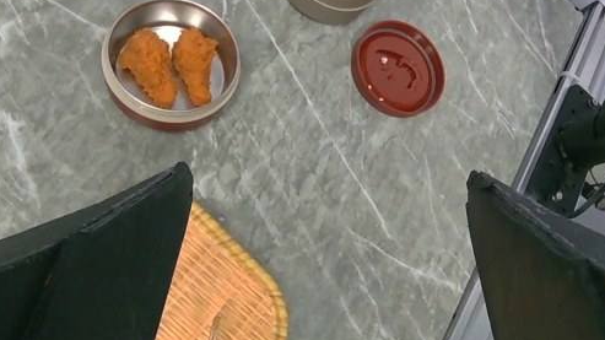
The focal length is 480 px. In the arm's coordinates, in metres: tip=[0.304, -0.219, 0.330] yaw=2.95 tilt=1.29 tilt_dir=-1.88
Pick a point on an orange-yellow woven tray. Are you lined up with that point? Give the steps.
Orange-yellow woven tray: at (208, 329)
Where the gripper would land if it went straight down: (204, 266)
Error right in the image ≈ 0.010 m
Error up in the image ≈ -0.049 m
Image right, in the arm's axes = (cos(yaw), sin(yaw)) = (cos(2.95), sin(2.95)) = (-0.982, 0.190)
Image up, in the arm's axes = (-sin(yaw), cos(yaw)) = (-0.190, -0.982)
Move = error right * image right + error up * image up = 0.010 * (-0.982, 0.190) + (-0.049) * (-0.190, -0.982) = (-0.001, 0.050) m
Goal = tip + move = (0.304, -0.219) + (-0.001, 0.050) = (0.303, -0.169) m
Distance to move = sqrt((-0.001)^2 + 0.050^2) = 0.050 m
Lined up (within 0.02 m)? 0.050 >= 0.02, so no
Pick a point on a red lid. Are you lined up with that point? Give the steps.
Red lid: at (398, 66)
Where the gripper would land if it went straight down: (204, 266)
Error right in the image ≈ 0.195 m
Error up in the image ≈ 0.239 m
Image right, in the arm's axes = (cos(yaw), sin(yaw)) = (cos(2.95), sin(2.95)) = (-0.982, 0.190)
Image up, in the arm's axes = (-sin(yaw), cos(yaw)) = (-0.190, -0.982)
Move = error right * image right + error up * image up = 0.195 * (-0.982, 0.190) + 0.239 * (-0.190, -0.982) = (-0.237, -0.198) m
Goal = tip + move = (0.304, -0.219) + (-0.237, -0.198) = (0.067, -0.417) m
Distance to move = sqrt((-0.237)^2 + (-0.198)^2) = 0.309 m
Lined up (within 0.02 m)? 0.309 >= 0.02, so no
